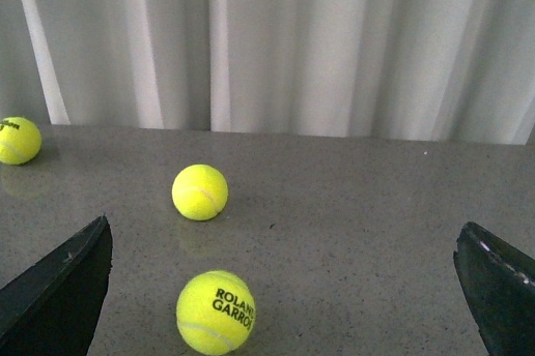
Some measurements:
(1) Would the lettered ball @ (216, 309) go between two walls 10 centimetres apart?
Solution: yes
